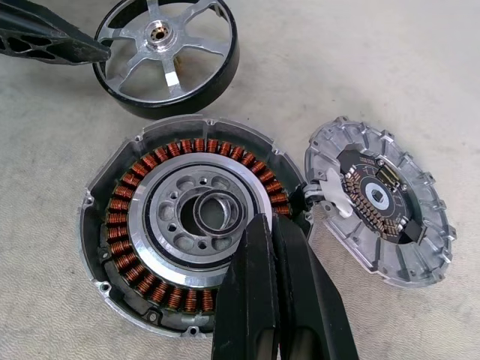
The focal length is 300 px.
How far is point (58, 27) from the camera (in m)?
0.138
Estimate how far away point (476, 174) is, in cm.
20.7
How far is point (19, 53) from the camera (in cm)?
14.7
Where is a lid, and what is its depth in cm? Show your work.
Pixel: (397, 232)
Edge pixels: (313, 134), (445, 269)
Size in the image = √((445 - 313)² + (269 - 134)²) = 189 px
Real size ≈ 10.0 cm
Depth = focal length × real size / size in the image = 300 × 10.0 / 189 = 15.9 cm
